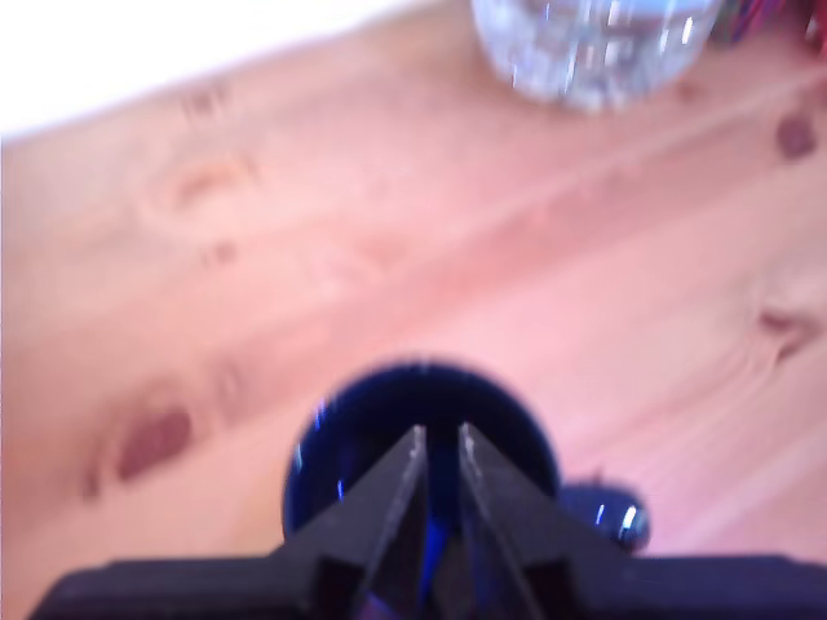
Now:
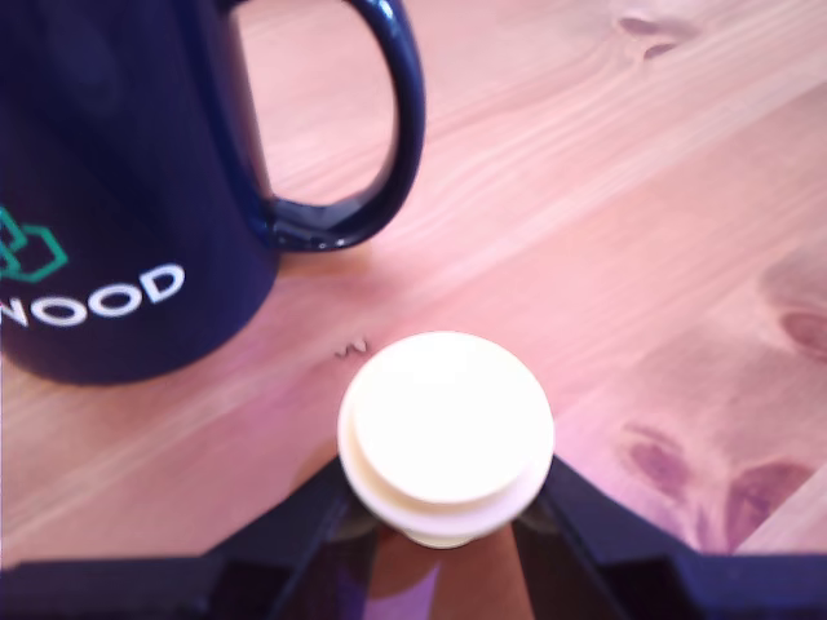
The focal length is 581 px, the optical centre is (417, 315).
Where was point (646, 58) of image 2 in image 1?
[778, 361]
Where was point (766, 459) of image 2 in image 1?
out of view
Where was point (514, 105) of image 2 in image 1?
[671, 408]
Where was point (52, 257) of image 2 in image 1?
out of view
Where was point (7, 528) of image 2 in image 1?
out of view
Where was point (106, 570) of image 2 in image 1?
on the gripper
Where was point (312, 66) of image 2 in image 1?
[516, 359]
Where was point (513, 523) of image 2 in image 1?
on the gripper
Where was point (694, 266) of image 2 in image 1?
hidden
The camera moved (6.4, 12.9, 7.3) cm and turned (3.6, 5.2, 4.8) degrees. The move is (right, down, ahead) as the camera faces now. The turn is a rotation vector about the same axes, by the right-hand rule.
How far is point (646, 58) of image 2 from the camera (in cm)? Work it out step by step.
Match in image 1: (778, 361)
Lens distortion: small
Corrected for the turn = (778, 361) rotated by (-3.6, -5.2, -4.8) degrees = (714, 368)
Shift in y = 368 - 58 = 310 px
Pixels from centre = 368 - 315 = 53 px
Depth = (focal length × move down - pixels from centre × move ahead) / shift = (581 × 12.9 - 53 × 7.3) / 310 = (7494.9 - 386.9) / 310 = 7108 / 310 = 22.9 cm
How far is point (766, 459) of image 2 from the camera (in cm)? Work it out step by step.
Match in image 1: out of view, so can't triangulate
Depth ≈ 14.4 cm
